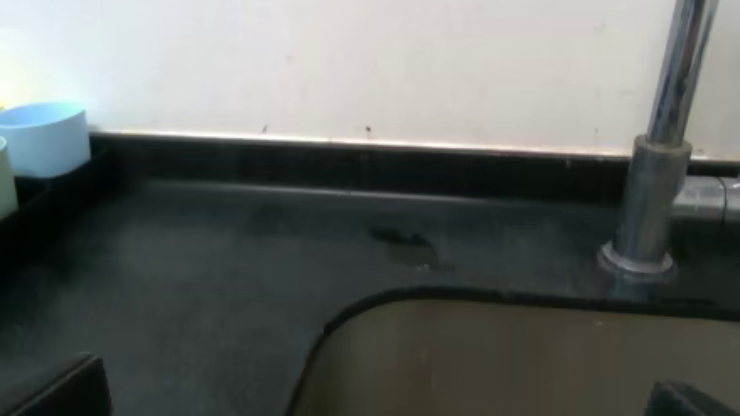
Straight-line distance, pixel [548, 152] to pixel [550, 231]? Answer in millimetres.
74 millimetres
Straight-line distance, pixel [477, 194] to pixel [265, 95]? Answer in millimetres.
219 millimetres
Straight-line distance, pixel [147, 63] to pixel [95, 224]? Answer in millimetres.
159 millimetres
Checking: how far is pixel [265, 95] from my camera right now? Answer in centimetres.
51.9 centimetres
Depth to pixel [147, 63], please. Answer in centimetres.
52.3 centimetres
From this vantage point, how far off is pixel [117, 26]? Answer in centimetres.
51.1 centimetres
